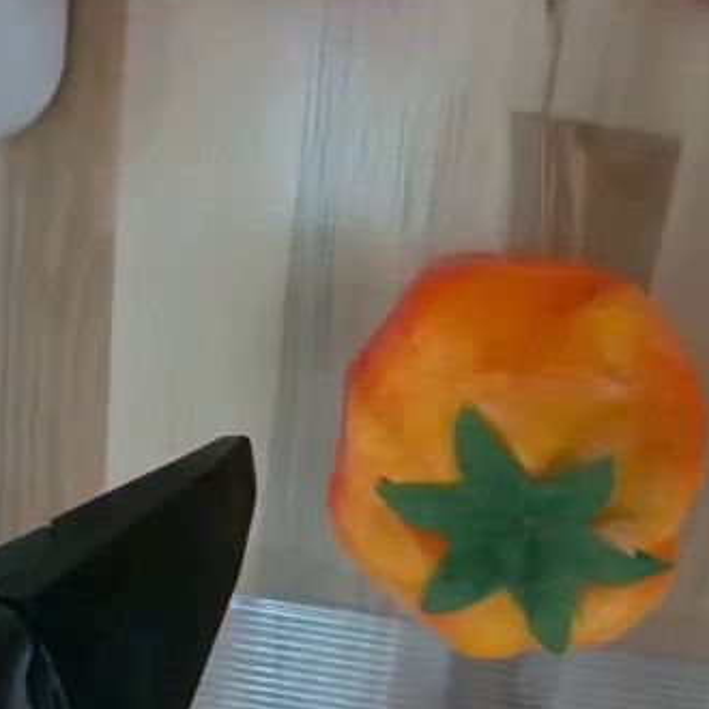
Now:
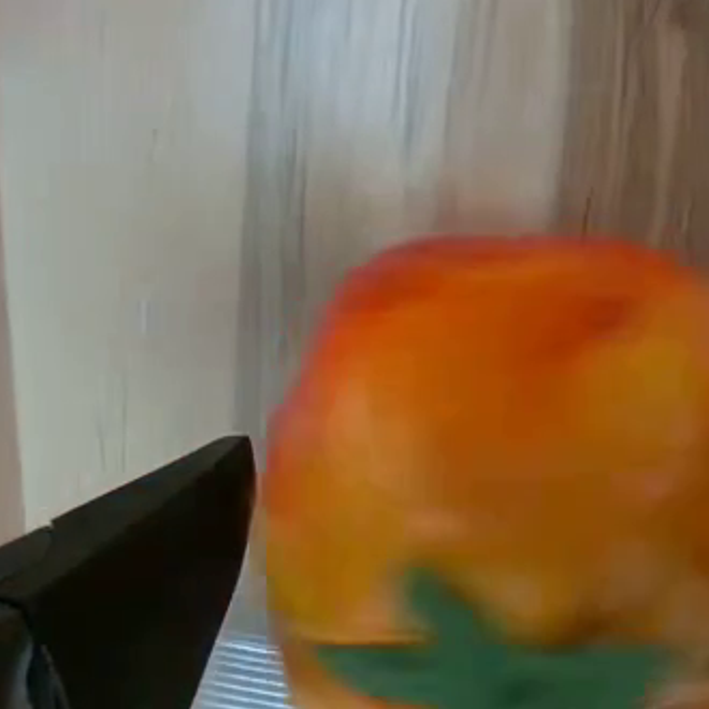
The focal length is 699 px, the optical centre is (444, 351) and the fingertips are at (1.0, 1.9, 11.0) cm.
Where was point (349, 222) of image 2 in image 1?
[363, 270]
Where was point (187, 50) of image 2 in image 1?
[256, 160]
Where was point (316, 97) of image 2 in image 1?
[343, 188]
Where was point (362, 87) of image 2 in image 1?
[374, 181]
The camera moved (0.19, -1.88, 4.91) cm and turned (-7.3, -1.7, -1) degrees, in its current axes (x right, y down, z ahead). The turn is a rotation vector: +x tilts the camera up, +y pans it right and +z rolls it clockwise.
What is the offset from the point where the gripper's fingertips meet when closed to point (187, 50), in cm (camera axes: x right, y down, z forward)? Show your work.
Match in image 1: (256, 160)
Lens distortion: small
Without the rotation = (256, 160) rotated by (7.3, 1.7, 1) degrees = (274, 59)
Disparity in x = 274 - 187 = 87 px
Pixels from centre = 274 - 444 = -170 px
Depth = (focal length × move right - pixels from centre × move ahead) / disparity = (699 × 0.19 - (-170) × 4.91) / 87 = (132.81 - (-834.7)) / 87 = 967.51 / 87 = 11.1 cm
Right of the camera = (x - centre x) × depth / focal length = (187 - 444) × 11.1 / 699 = -4.1 cm
Down from the camera = (y - centre y) × depth / focal length = (50 - 351) × 11.1 / 699 = -4.8 cm
Offset = (right, down, depth) - fingertips = (-4.1, -4.8, 11.1) - (1.0, 1.9, 11.0) = (-5.1, -6.7, 0.1) cm
Between the fingers? no
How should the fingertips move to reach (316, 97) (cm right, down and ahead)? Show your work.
Match in image 1: (343, 188)
Lens distortion: small
Without the rotation = (343, 188) rotated by (7.3, 1.7, 1) degrees = (364, 90)
Disparity in x = 364 - 316 = 48 px
Pixels from centre = 364 - 444 = -80 px
Depth = (focal length × move right - pixels from centre × move ahead) / disparity = (699 × 0.19 - (-80) × 4.91) / 48 = (132.81 - (-392.8)) / 48 = 525.61 / 48 = 11.0 cm
Right of the camera = (x - centre x) × depth / focal length = (316 - 444) × 11.0 / 699 = -2.0 cm
Down from the camera = (y - centre y) × depth / focal length = (97 - 351) × 11.0 / 699 = -4.0 cm
Offset = (right, down, depth) - fingertips = (-2.0, -4.0, 11.0) - (1.0, 1.9, 11.0) = (-3.0, -5.9, 0.0) cm
Between the fingers? no
